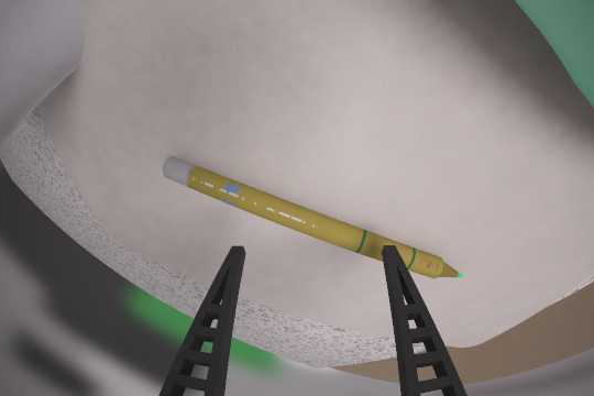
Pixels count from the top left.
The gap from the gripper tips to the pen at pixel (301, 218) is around 1.4 cm.
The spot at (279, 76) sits 6.1 cm from the gripper's fingertips.
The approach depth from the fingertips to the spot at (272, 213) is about 1.4 cm.
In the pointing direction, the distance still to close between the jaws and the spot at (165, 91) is 3.2 cm.
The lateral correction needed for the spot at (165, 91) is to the left.
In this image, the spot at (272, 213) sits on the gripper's left.
